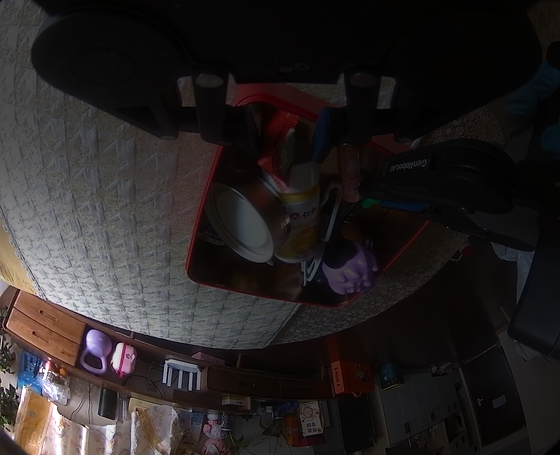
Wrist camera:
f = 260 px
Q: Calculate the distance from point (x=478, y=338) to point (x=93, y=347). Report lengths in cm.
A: 422.4 cm
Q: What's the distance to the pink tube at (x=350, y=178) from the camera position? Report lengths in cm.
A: 21.8 cm
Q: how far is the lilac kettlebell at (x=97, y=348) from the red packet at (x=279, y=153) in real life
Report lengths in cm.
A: 162.0 cm
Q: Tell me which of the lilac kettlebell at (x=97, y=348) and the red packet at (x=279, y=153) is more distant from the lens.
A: The lilac kettlebell
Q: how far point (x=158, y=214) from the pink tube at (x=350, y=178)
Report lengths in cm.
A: 19.6 cm
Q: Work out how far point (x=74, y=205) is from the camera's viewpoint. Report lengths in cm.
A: 23.4 cm
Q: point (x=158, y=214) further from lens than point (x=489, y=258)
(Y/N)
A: N
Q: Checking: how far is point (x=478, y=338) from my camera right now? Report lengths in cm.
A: 261.1 cm
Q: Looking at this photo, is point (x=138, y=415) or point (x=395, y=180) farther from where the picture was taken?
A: Point (x=138, y=415)
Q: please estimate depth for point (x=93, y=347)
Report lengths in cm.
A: 104.9 cm
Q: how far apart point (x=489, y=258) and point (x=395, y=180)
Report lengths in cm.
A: 175.4 cm
